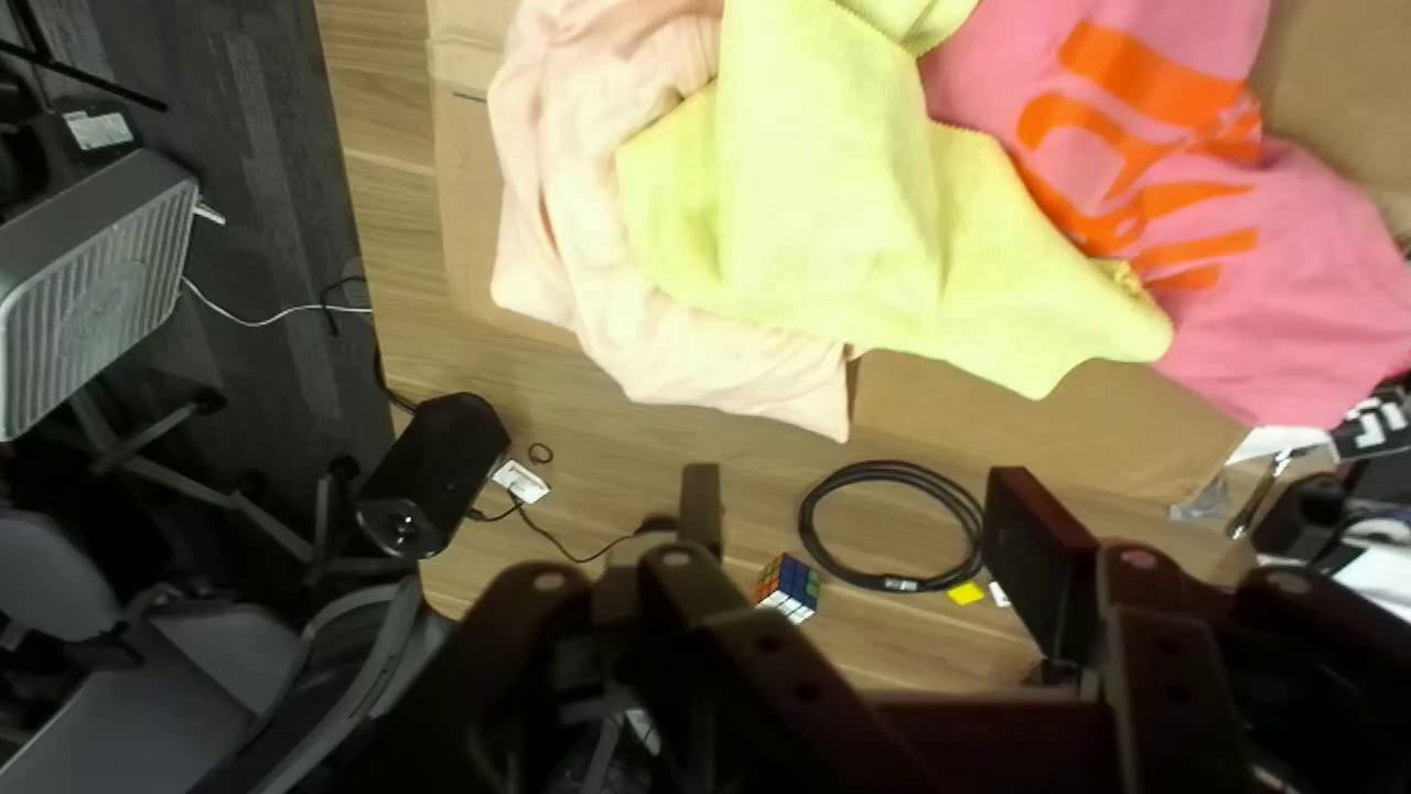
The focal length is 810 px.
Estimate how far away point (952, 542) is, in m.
0.921
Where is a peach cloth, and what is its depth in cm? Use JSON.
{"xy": [661, 342], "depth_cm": 40.2}
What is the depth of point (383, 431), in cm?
228.8
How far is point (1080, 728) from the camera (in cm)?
9.1
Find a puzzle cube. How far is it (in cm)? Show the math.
Position in the image: (787, 585)
Endpoints: (761, 575), (818, 600)
Apparent size = √((818 − 761)² + (600 − 575)²) = 62 px
Actual size ≈ 7.8 cm
Depth = focal length × actual size ÷ apparent size = 810 × 7.8 ÷ 62 = 101.9 cm
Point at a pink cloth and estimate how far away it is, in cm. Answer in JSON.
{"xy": [1313, 254], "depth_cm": 34.5}
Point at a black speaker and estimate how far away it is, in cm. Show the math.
Position in the image: (437, 473)
Endpoints: (381, 551), (482, 399)
Apparent size = √((482 − 381)² + (551 − 399)²) = 182 px
Actual size ≈ 20.2 cm
Depth = focal length × actual size ÷ apparent size = 810 × 20.2 ÷ 182 = 89.9 cm
